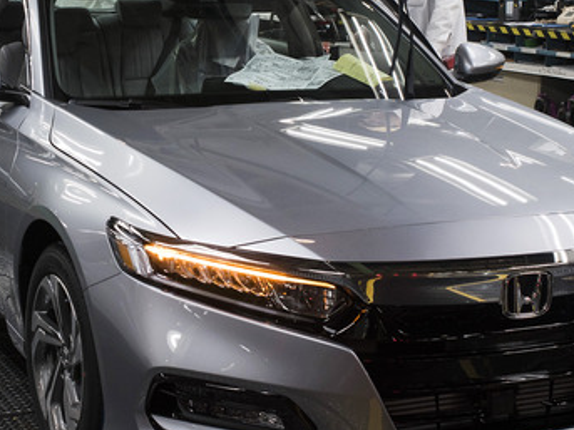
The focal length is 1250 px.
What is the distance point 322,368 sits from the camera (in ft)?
10.4

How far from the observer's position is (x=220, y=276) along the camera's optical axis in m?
3.23

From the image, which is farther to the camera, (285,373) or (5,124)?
(5,124)

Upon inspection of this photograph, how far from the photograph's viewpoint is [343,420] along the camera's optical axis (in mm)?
3197

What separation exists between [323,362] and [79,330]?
84 centimetres

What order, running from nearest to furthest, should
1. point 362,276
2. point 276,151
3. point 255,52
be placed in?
point 362,276, point 276,151, point 255,52

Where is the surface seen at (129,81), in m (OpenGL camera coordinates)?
(-0.56, 0.48, -4.41)

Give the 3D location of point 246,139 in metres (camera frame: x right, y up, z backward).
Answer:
(-0.13, 0.23, -3.91)

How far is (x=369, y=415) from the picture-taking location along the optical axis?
10.5 feet

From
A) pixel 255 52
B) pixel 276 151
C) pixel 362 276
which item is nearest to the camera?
pixel 362 276

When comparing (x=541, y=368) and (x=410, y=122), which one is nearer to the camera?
(x=541, y=368)

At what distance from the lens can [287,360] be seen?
10.4 ft

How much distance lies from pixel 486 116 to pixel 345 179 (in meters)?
1.06

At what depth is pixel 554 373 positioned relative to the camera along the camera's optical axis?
11.1 ft

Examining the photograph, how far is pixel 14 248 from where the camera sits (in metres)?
4.12

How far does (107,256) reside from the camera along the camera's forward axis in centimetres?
345

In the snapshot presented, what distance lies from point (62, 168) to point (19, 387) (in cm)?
128

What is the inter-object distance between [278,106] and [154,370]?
4.45ft

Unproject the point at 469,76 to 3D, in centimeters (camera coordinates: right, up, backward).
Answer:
(71, 54, -498)

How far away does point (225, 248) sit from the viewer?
3229 mm

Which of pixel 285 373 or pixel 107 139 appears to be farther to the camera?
pixel 107 139

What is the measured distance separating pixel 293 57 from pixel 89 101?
874 millimetres

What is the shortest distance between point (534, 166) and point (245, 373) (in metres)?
1.19
